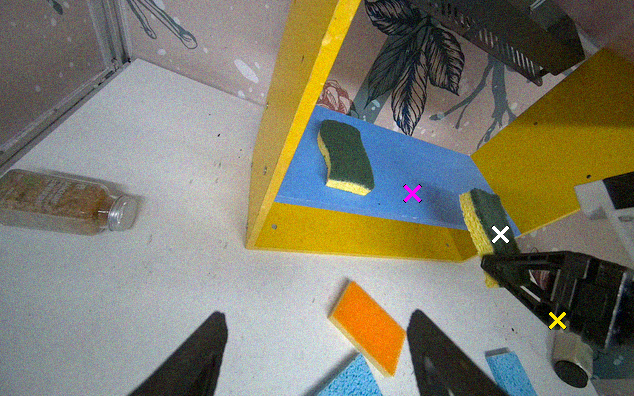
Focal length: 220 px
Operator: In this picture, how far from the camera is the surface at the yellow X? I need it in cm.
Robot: Somewhere near 19.7 cm.
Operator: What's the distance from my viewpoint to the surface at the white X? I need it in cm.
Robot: Approximately 27.3 cm.
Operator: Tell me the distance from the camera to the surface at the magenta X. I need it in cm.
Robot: 36.6 cm from the camera.
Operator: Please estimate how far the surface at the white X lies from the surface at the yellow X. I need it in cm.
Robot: About 9.7 cm apart.
